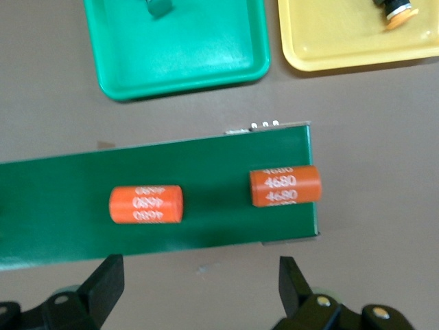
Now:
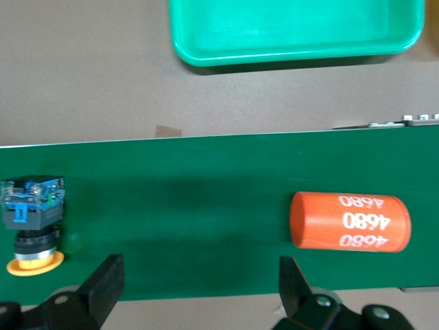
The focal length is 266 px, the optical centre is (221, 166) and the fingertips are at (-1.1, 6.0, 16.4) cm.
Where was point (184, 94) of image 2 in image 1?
[115, 118]
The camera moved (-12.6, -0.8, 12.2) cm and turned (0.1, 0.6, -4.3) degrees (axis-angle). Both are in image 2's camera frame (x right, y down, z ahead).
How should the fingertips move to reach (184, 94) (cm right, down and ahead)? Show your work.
Match in image 1: (115, 118)
Lens distortion: small
Corrected for the turn = (115, 118) rotated by (-0.1, -0.6, 4.3) degrees = (116, 110)
Parallax in x = 116 - 184 = -68 px
Pixels from centre = 116 - 221 = -105 px
Depth = (focal length * move right - pixels from centre * move ahead) / parallax = (266 * (-12.6) - (-105) * 12.2) / (-68) = (-3351.6 - (-1281)) / (-68) = -2070.6 / (-68) = 30.4 cm
Right of the camera = (x - centre x) * depth / focal length = (184 - 221) * 30.4 / 266 = -4.2 cm
Down from the camera = (y - centre y) * depth / focal length = (94 - 166) * 30.4 / 266 = -8.2 cm
Offset = (right, down, depth) - fingertips = (-4.2, -8.2, 30.4) - (-1.1, 6.0, 16.4) = (-3.1, -14.2, 14.0) cm
Between the fingers? no
